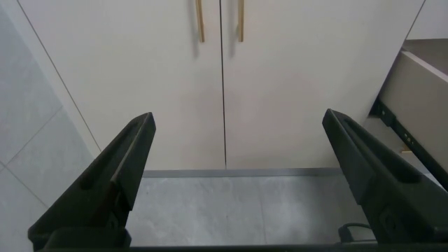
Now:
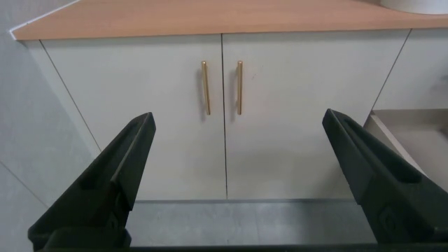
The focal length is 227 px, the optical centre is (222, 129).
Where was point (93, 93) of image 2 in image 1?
[58, 13]
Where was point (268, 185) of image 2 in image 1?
[274, 150]
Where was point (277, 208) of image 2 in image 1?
[283, 182]
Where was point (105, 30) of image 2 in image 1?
out of view
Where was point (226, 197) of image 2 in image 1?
[225, 167]
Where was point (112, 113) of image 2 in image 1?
[84, 43]
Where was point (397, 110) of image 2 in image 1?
[436, 42]
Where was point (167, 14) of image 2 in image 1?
out of view
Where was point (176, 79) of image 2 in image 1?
out of view
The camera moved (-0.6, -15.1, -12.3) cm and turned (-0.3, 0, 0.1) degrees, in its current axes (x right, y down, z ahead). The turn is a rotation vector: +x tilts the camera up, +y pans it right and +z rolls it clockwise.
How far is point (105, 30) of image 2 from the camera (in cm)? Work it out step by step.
Same point in image 1: out of view, so can't triangulate
Depth by eye ≈ 47.7 cm
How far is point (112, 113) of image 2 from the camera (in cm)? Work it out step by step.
Same point in image 1: (84, 43)
Lens distortion: small
With the camera's turn undone = (84, 43) rotated by (0.3, 0, -0.1) degrees = (84, 42)
Disparity in y = 42 - 113 = -71 px
Pixels from centre = 42 - 129 = -87 px
Depth = (focal length · move down - pixels from centre · move ahead) / disparity = (227 · (-15.1) - (-87) · (-12.3)) / (-71) = (-3427.7 - 1070.1) / (-71) = -4497.8 / (-71) = 63.3 cm
